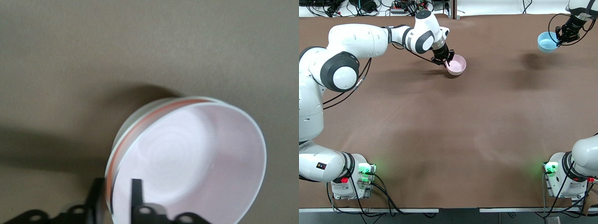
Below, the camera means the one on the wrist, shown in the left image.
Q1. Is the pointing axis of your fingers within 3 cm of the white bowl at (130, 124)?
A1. nope

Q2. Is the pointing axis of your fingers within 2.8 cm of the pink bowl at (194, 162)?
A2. nope

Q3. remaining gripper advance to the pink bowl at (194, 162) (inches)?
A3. roughly 1.5 in

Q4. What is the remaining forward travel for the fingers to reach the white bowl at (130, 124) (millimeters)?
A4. roughly 10 mm

